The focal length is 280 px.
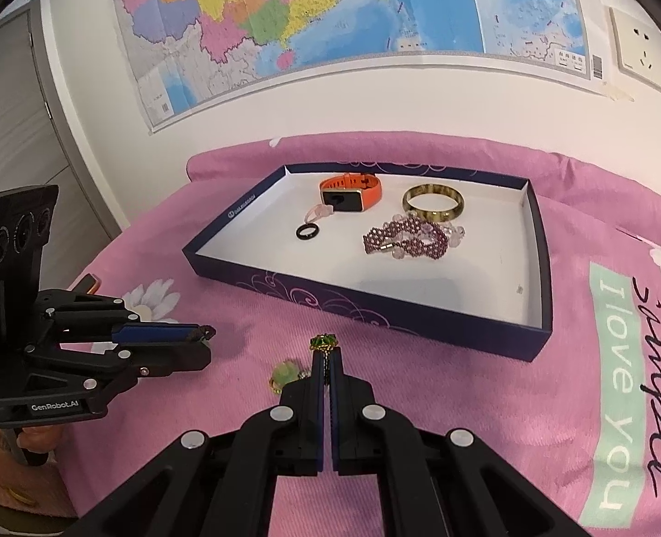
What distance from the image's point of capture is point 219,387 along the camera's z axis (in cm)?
16.3

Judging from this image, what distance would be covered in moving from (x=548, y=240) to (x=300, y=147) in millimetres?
369

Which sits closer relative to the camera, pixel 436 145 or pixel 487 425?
pixel 487 425

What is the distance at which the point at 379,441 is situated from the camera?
0.224ft

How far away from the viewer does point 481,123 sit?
11.08 inches

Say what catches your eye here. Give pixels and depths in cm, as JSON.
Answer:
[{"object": "pink flowered cloth", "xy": [460, 406], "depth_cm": 12.4}]

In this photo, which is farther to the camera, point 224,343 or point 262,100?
point 262,100

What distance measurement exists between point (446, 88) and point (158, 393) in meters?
0.429

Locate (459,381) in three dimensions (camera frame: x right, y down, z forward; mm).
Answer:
(72, 61, 136)

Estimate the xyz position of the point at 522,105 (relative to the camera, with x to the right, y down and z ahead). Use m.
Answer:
(0.227, -0.198, 0.235)

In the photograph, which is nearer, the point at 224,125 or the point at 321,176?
the point at 321,176

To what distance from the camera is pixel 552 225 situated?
0.207 metres

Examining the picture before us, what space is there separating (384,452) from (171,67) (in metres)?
0.717

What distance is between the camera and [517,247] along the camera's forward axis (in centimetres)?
19.9

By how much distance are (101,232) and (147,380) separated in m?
1.394

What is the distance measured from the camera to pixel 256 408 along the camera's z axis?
14.8 centimetres

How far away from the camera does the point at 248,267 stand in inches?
8.02

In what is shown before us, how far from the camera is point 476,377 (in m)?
0.134
